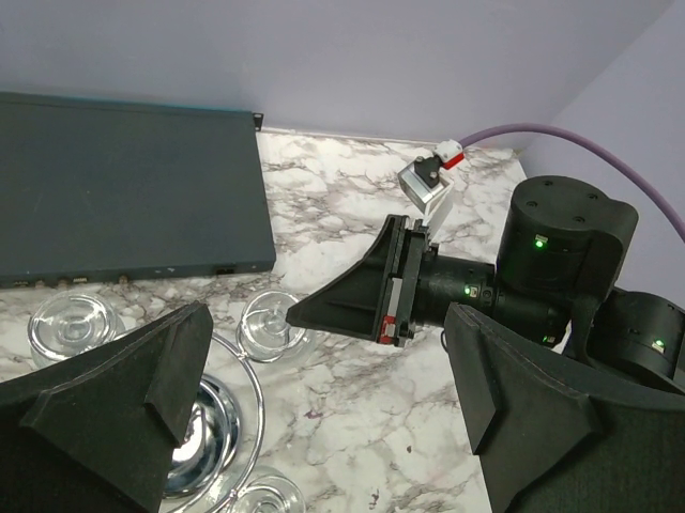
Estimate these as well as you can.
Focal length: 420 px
Question: Camera distance of the spot at (621, 216)?
Answer: Approximately 239 mm.

Question: the depth at the spot at (528, 375)?
Answer: Approximately 87 mm.

Question: How much distance lies between the spot at (621, 216) and the spot at (528, 375), point to point?
Answer: Approximately 200 mm.

Question: What's the camera depth reading for the spot at (416, 344)?
Answer: Approximately 669 mm.

Question: Compute the depth of the spot at (42, 148) in camera coordinates.
Answer: Approximately 567 mm.

Question: Is the spot at (349, 71) or is the spot at (536, 487) the farther one from the camera?
Answer: The spot at (349, 71).

